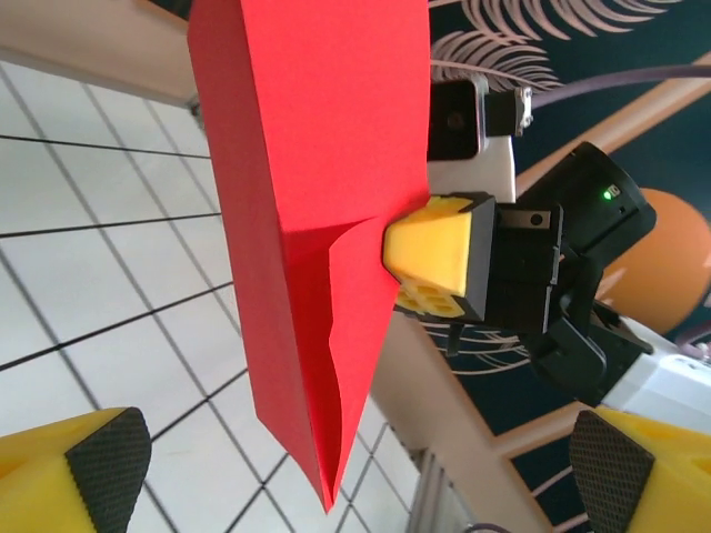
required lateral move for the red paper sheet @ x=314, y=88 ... left
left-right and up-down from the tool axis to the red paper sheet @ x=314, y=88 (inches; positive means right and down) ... [-0.5, -2.5]
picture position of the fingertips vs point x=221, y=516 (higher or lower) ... higher
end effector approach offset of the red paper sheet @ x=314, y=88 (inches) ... 2.6
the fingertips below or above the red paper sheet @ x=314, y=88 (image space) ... below
